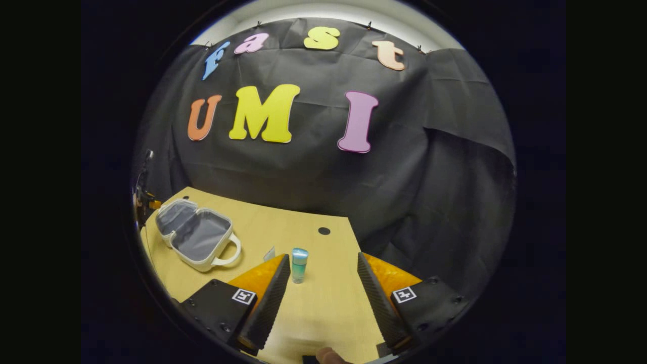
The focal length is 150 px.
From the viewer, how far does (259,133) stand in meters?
0.60

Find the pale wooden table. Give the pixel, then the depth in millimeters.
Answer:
[323,303], 304 millimeters

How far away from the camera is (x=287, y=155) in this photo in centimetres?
65.6

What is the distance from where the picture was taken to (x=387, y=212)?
0.82m

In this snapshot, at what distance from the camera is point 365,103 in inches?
21.96

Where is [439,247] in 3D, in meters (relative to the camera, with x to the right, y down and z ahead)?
(0.608, 0.321, 0.563)

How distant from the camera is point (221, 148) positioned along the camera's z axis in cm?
60.8

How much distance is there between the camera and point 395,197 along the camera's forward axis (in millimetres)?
777

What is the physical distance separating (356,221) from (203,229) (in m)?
0.78

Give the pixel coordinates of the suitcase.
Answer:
(197,237)

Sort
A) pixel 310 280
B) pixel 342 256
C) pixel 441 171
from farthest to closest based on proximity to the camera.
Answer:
pixel 441 171 > pixel 342 256 > pixel 310 280

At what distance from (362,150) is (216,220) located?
2.364 feet

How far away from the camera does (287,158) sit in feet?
2.17

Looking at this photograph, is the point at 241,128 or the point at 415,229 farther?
the point at 415,229

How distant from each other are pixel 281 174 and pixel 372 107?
0.57m

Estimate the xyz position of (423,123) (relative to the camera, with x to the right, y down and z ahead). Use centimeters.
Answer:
(54.6, -43.7, 59.7)

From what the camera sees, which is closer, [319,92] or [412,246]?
[319,92]

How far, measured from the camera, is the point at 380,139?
64.1 cm

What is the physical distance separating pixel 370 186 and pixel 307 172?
32.2 centimetres
